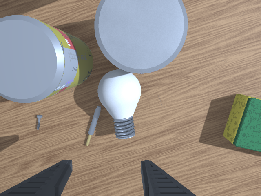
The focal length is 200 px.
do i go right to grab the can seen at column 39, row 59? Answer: no
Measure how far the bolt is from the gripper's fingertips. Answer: roughly 7.6 in
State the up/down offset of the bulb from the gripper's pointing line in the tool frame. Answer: 0.7 in up relative to the gripper axis.
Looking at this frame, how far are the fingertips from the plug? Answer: I estimate 6.3 in.
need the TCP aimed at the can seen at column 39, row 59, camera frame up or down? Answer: Go up to aim at the can seen at column 39, row 59.
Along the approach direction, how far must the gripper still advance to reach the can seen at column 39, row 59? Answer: About 1.7 in, forward only.
